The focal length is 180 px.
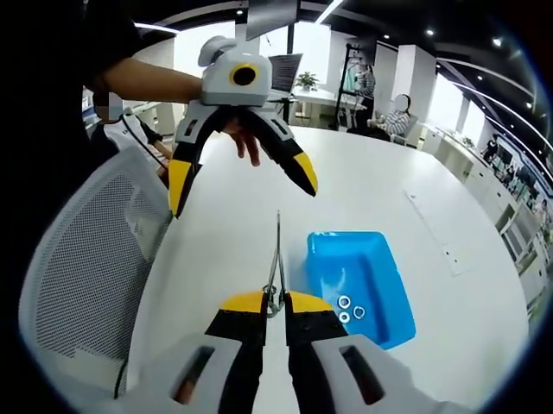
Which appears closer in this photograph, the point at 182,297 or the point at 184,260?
the point at 182,297

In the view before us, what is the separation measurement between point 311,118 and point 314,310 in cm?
312.4

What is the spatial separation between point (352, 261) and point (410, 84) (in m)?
4.36

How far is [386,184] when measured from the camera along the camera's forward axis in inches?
17.85

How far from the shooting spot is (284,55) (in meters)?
0.70

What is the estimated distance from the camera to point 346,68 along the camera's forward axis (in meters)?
1.34

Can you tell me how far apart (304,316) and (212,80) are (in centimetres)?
20.7

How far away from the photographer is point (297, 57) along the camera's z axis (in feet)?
2.09

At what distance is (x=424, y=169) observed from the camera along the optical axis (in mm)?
591

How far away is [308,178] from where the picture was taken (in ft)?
0.63

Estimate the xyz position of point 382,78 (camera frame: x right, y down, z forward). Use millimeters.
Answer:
(2387, -3017, 2846)

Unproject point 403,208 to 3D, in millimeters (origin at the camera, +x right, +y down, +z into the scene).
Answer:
(316, -5, 380)

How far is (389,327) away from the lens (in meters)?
0.17

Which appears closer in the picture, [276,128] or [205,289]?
[276,128]

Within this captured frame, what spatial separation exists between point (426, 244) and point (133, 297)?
56.8 centimetres

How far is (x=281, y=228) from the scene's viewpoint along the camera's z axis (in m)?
0.32

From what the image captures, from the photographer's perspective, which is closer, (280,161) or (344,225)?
(280,161)

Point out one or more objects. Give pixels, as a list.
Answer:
- tweezers (276, 250)
